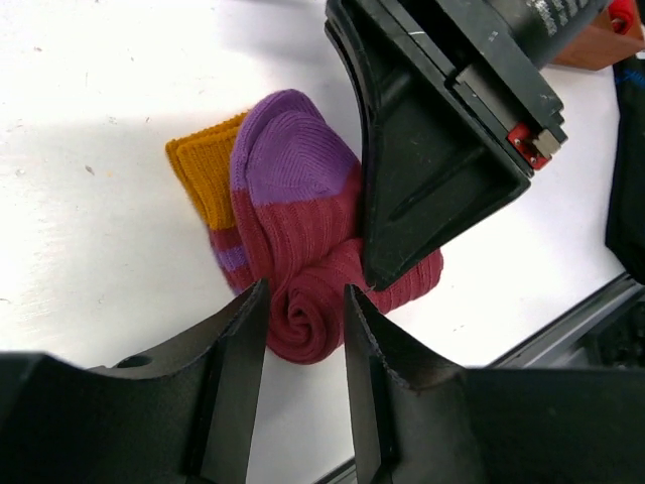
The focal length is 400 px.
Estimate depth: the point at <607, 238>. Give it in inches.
15.9 inches.
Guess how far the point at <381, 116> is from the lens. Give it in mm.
151 millimeters.
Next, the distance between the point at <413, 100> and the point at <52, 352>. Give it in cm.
16.5 centimeters.
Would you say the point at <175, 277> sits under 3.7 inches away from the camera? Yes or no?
No.
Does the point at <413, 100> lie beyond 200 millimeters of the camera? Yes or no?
No.
